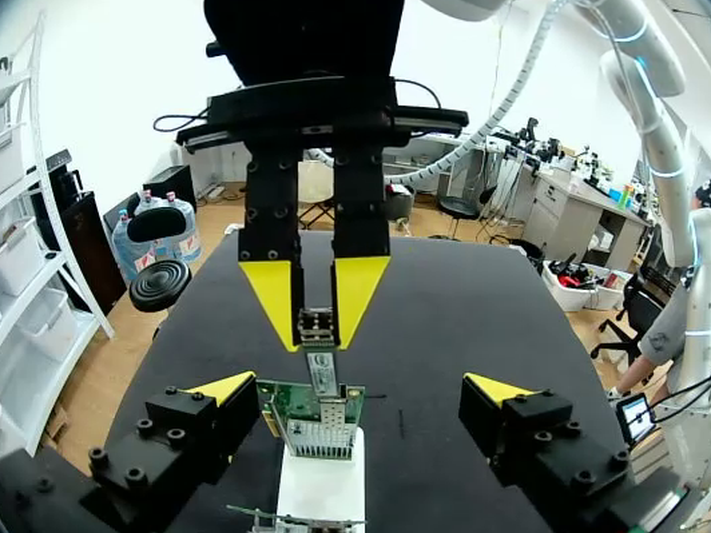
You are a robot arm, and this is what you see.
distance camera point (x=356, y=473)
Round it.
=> 22 centimetres, roughly.
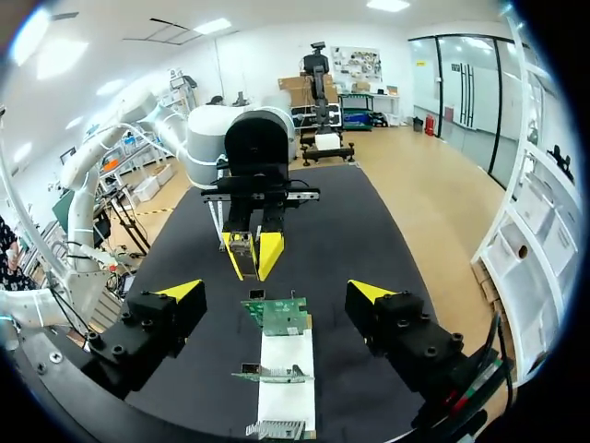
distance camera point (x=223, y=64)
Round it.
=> 276 centimetres, roughly.
